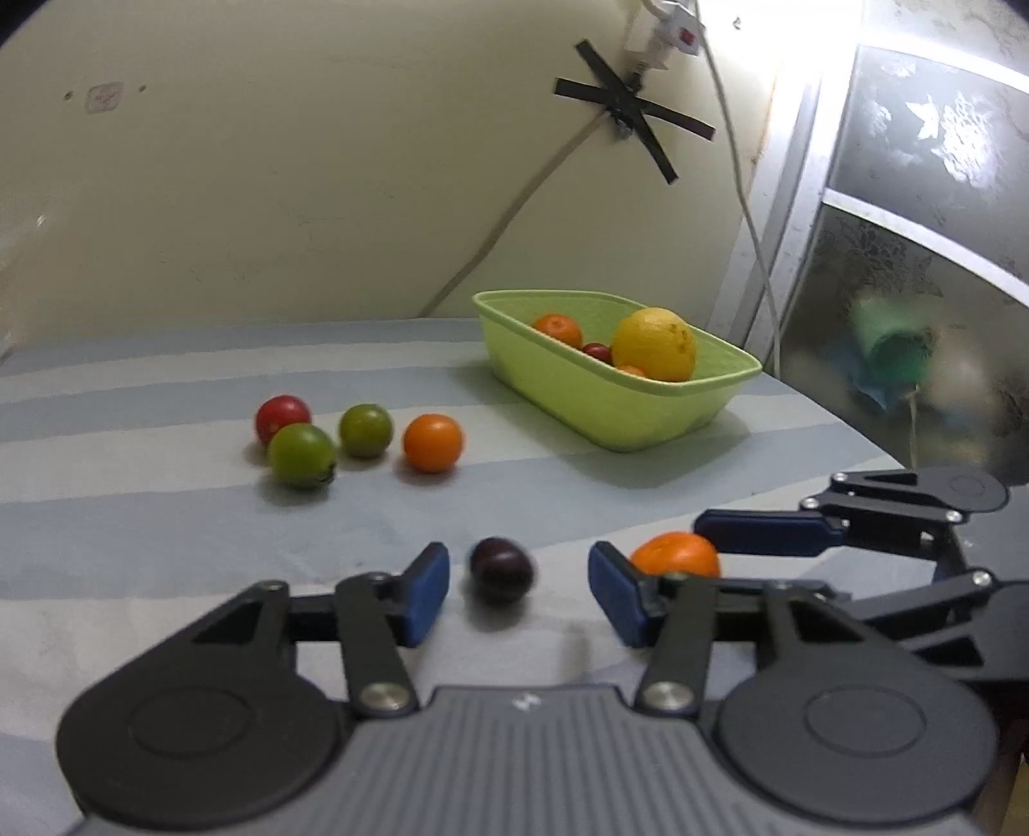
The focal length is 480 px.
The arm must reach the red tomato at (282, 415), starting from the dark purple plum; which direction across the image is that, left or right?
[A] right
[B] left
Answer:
[B] left
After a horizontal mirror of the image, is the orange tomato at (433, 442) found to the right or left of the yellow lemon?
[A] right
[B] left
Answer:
[A] right
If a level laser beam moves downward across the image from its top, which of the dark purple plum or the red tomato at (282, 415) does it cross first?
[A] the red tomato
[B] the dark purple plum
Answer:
[A] the red tomato
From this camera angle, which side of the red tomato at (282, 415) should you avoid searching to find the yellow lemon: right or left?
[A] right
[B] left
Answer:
[B] left
